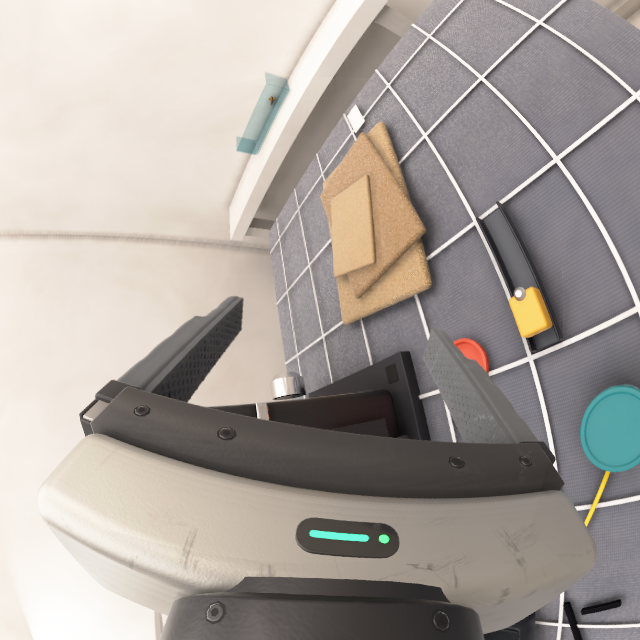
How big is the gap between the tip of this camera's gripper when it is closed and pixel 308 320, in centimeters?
61.1

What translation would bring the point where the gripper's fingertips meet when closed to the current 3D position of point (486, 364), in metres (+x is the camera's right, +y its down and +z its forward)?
(0.207, 0.052, 0.155)

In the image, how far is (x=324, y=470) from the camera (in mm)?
63

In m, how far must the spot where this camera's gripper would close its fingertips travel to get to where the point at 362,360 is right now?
0.42

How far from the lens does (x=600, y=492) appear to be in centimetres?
20.2

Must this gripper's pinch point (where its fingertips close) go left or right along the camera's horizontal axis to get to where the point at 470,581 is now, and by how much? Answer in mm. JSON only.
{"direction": "right", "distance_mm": 16}

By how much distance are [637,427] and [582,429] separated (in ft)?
0.20

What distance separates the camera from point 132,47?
0.50 metres

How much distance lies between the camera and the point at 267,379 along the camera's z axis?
1313mm

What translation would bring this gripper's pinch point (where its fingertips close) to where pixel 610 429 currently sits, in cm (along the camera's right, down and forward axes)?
(26.1, 9.6, -2.2)

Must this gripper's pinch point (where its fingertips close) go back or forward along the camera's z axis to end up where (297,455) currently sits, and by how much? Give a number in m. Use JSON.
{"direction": "back", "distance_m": 0.141}

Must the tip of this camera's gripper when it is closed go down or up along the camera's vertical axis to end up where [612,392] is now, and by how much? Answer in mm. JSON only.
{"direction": "down", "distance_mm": 61}

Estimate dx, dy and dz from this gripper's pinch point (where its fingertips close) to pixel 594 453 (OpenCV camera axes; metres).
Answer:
(0.255, 0.123, -0.012)

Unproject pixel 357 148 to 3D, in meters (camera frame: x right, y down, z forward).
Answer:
(0.078, -0.356, 0.574)

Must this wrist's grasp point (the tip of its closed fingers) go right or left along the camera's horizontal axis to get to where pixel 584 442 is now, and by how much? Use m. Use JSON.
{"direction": "right", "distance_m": 0.246}

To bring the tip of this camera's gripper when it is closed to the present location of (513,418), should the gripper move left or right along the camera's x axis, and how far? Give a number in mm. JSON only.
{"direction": "right", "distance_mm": 70}

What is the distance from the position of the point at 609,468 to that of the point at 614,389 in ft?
0.26

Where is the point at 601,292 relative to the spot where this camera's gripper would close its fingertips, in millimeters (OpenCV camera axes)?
(296, -36, 30)

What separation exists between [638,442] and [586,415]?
0.07 m

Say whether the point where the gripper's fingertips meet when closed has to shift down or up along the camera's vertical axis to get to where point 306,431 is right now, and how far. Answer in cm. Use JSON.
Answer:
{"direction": "down", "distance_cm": 2.2}
